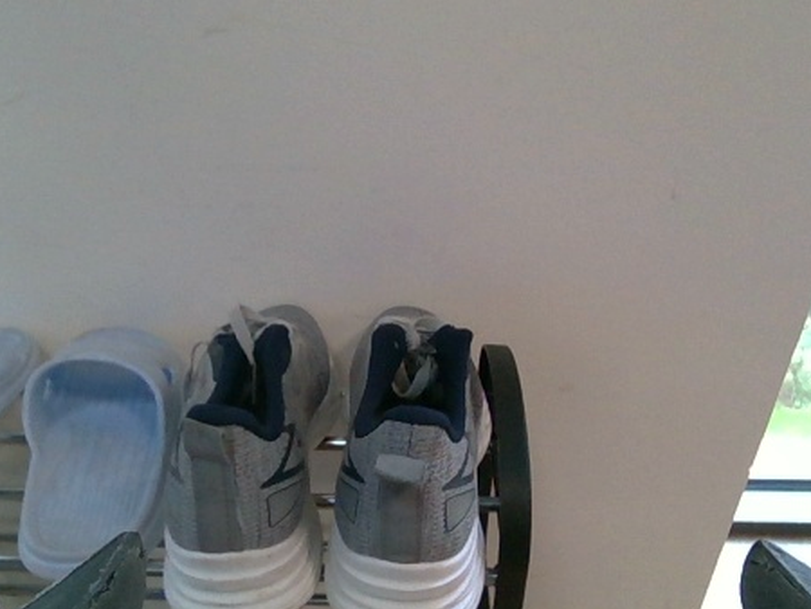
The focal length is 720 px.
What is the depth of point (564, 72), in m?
0.450
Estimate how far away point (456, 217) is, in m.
0.502
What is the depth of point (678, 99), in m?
0.459
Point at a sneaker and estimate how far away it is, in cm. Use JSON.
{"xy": [408, 561], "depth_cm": 32.7}
